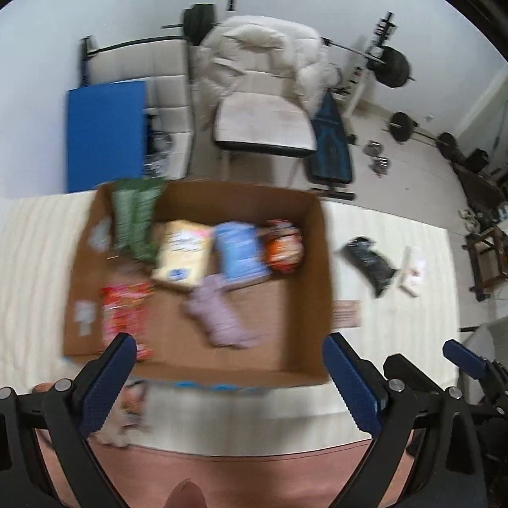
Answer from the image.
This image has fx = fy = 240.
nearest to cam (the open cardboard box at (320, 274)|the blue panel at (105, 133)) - the open cardboard box
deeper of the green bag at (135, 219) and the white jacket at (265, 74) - the white jacket
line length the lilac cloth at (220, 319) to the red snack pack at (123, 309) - 14.3 cm
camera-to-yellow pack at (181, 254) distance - 33.8 cm
